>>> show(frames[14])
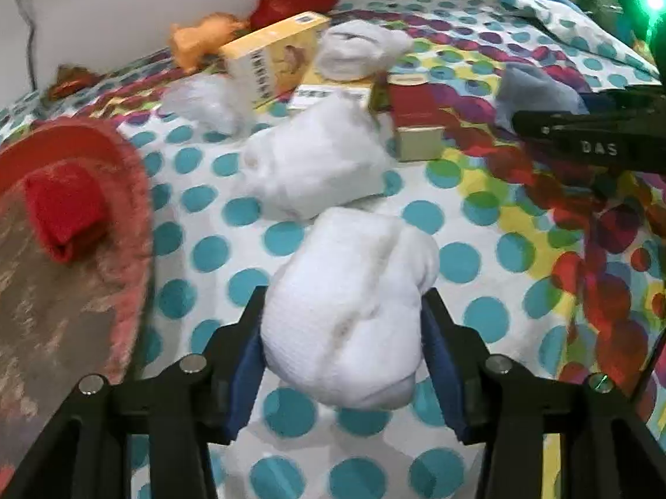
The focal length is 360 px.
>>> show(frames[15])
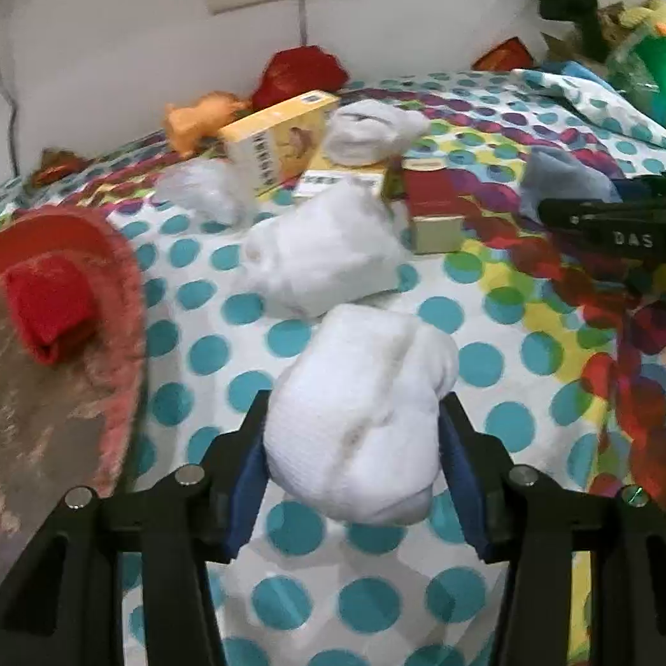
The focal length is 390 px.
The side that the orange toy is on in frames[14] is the left.
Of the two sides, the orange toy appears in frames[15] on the left.
